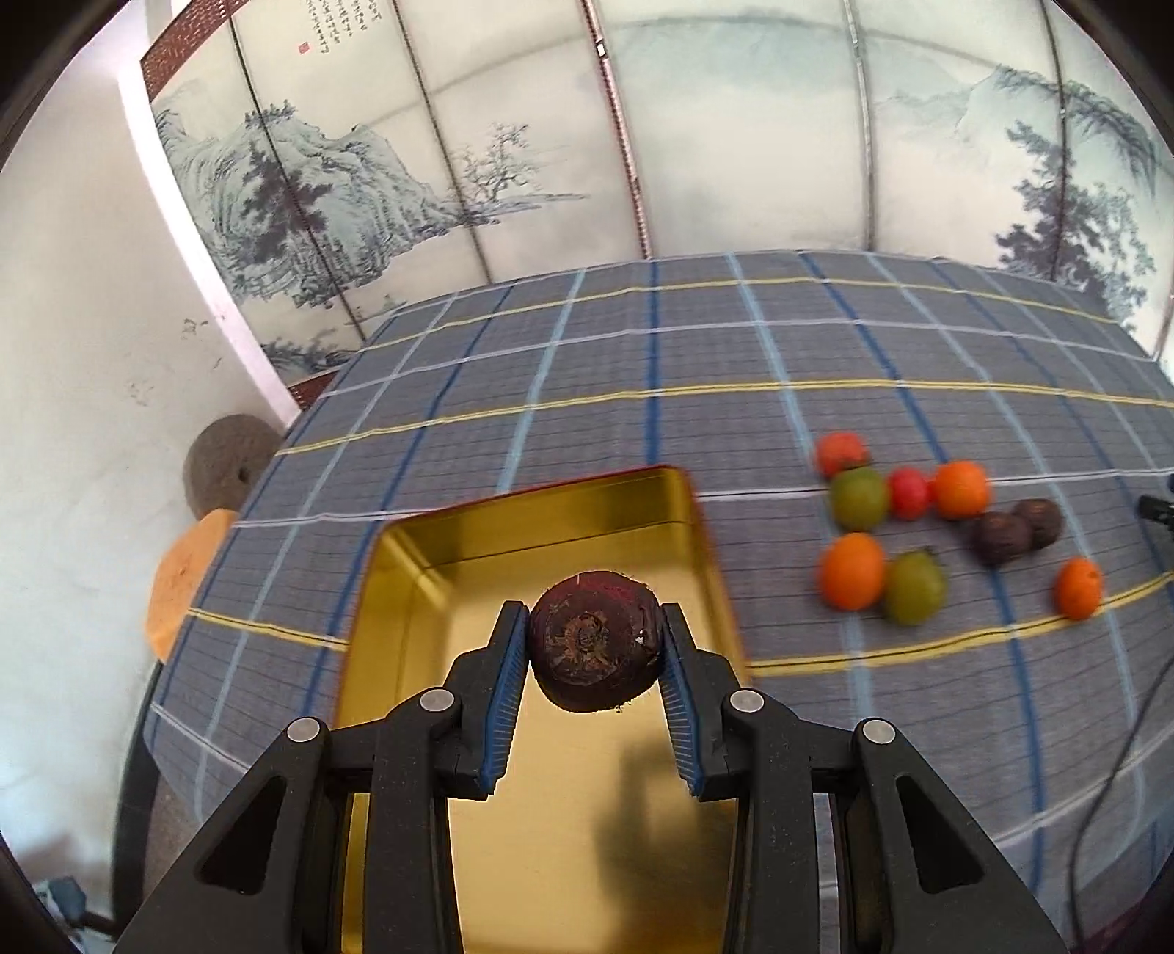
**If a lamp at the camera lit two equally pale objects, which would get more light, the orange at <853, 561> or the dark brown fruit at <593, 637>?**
The dark brown fruit.

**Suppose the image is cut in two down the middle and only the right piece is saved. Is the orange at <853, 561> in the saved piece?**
Yes.

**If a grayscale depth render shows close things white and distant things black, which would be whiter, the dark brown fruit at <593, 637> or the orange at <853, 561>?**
The dark brown fruit.

